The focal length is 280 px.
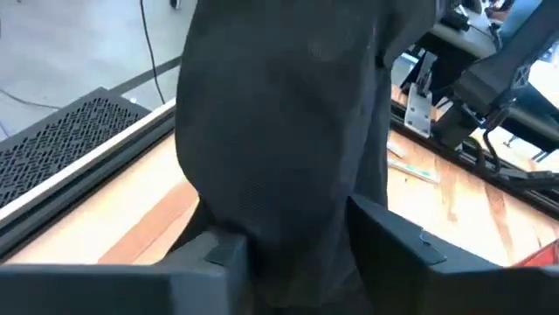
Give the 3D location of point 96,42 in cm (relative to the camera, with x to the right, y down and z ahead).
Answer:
(-120.6, -76.6, 182.0)

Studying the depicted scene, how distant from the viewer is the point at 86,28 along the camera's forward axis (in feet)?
6.171

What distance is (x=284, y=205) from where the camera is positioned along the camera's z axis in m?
0.099

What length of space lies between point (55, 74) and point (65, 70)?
0.204 ft

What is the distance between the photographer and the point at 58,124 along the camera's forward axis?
2.186 feet

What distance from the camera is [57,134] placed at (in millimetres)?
648

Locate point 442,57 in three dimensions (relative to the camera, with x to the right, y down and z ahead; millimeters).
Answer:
(401, -257, 700)

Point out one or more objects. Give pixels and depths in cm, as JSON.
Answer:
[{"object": "cloth", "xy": [288, 139], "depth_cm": 9.5}]

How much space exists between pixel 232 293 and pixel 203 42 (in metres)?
0.081

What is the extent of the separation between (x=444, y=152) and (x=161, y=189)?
475 mm

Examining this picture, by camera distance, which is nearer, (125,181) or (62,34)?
(125,181)

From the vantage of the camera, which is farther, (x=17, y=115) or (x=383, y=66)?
(x=17, y=115)

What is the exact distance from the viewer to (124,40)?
1.922 meters

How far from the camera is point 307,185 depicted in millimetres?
97

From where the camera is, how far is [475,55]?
26.17 inches

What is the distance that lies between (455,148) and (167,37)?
2192 mm

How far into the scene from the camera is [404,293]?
2.73 inches

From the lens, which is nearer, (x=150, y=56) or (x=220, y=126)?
(x=220, y=126)
